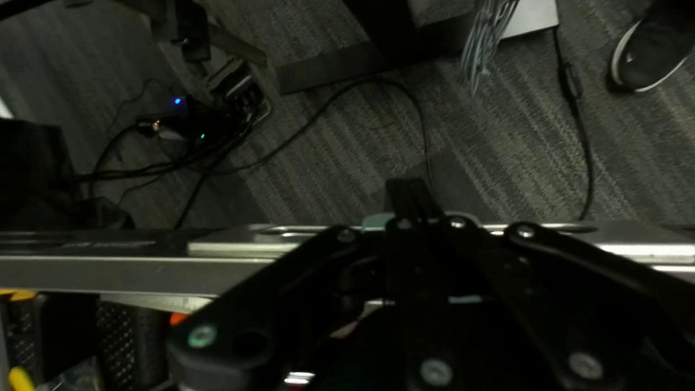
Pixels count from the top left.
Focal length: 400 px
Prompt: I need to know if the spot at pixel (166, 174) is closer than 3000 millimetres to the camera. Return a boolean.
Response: True

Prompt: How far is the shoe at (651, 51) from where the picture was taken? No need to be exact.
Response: 958 millimetres

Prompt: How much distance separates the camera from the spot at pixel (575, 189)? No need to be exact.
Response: 1061 millimetres

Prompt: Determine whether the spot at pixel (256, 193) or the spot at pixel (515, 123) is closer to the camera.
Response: The spot at pixel (515, 123)

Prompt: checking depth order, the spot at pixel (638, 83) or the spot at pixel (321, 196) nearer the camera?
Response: The spot at pixel (638, 83)

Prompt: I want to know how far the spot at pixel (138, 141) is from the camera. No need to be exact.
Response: 1467 millimetres

